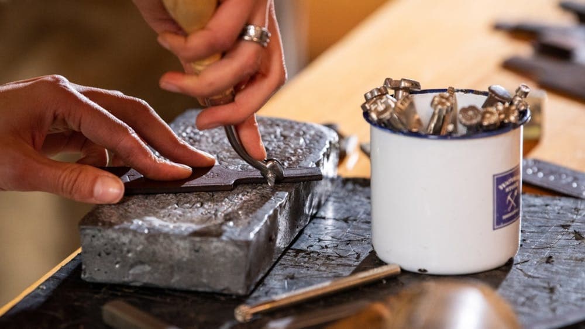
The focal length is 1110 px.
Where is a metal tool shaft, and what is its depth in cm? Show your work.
Position in the image: (315, 291)
Edge pixels: (234, 314), (399, 266)
Apparent size = sqrt((399 - 234)^2 + (314 - 266)^2) = 172 px
True size ≈ 8.5 cm
Depth = focal length * true size / apparent size = 1110 * 8.5 / 172 = 54.9 cm
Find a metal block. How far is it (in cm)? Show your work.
Position in the image: (211, 218)
Edge pixels: (83, 277), (336, 160)
Apparent size = sqrt((336 - 83)^2 + (277 - 160)^2) = 279 px
True size ≈ 14.3 cm
Depth = focal length * true size / apparent size = 1110 * 14.3 / 279 = 56.9 cm
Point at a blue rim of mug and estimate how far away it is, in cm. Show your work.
Position in the image: (478, 135)
Edge pixels: (365, 120), (529, 119)
Apparent size = sqrt((529 - 365)^2 + (120 - 119)^2) = 164 px
True size ≈ 8.2 cm
Depth = focal length * true size / apparent size = 1110 * 8.2 / 164 = 55.5 cm
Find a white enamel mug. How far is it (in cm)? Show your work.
Position in the image: (447, 194)
Edge pixels: (433, 273), (464, 91)
Apparent size = sqrt((464 - 433)^2 + (273 - 91)^2) = 185 px
True size ≈ 9.3 cm
Depth = focal length * true size / apparent size = 1110 * 9.3 / 185 = 55.8 cm
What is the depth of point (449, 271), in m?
0.56
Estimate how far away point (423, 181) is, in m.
0.55
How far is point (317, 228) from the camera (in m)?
0.64
